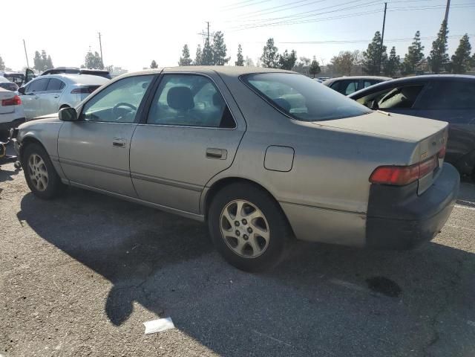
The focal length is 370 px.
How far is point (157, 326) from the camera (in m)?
2.455
